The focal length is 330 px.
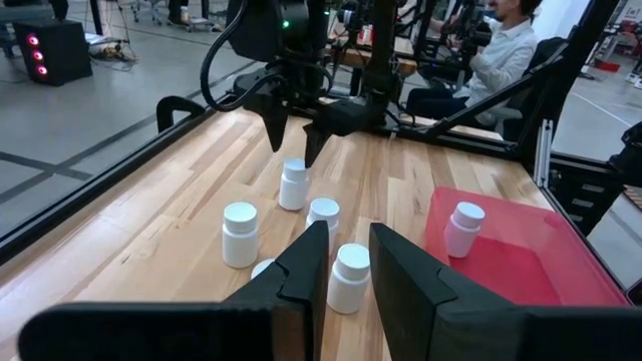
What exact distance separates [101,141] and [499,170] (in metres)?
2.348

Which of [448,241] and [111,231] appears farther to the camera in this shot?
[448,241]

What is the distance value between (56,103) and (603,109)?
5622 mm

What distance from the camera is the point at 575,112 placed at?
3.628 m

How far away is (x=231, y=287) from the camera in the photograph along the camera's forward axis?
0.359m

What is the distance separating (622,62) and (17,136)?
6.440 m

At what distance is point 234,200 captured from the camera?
0.491 m

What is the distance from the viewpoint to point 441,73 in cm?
269.3

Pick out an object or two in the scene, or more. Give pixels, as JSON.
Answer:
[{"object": "seated person", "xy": [482, 60]}]

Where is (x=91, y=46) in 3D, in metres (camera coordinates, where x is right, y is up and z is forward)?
(-2.413, 1.423, 3.347)

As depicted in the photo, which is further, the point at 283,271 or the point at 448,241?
the point at 448,241

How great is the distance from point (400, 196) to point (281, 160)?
227 mm

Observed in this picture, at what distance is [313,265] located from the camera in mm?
76

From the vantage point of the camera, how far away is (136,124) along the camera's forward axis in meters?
2.401

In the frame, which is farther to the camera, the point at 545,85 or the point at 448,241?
the point at 545,85

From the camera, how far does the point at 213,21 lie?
5083mm

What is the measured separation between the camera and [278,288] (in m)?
0.064

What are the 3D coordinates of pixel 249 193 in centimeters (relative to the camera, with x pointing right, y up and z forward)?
(-11.6, -1.6, 51.1)
